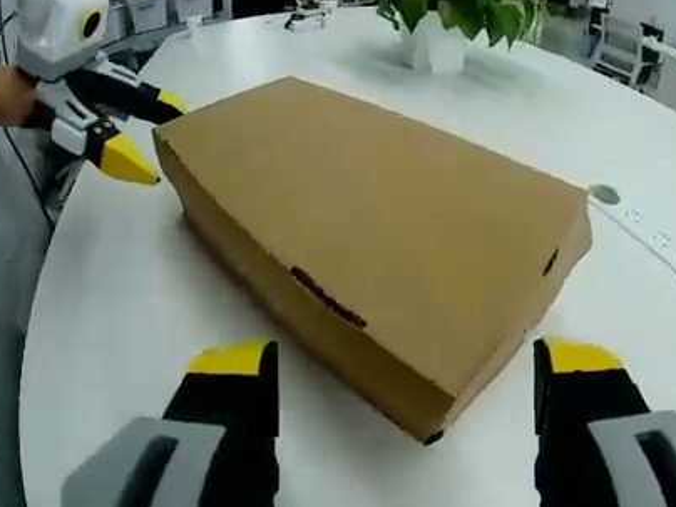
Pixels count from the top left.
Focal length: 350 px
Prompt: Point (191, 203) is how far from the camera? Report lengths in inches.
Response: Around 9.8 inches.

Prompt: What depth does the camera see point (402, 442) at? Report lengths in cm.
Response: Around 17.2 centimeters.

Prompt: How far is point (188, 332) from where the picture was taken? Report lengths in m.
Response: Around 0.231 meters.

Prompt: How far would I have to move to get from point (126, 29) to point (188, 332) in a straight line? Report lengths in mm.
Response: Around 2521 millimeters.

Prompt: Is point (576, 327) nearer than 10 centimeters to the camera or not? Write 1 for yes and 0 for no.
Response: 0

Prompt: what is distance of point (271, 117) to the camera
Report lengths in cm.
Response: Around 25.1 centimeters.

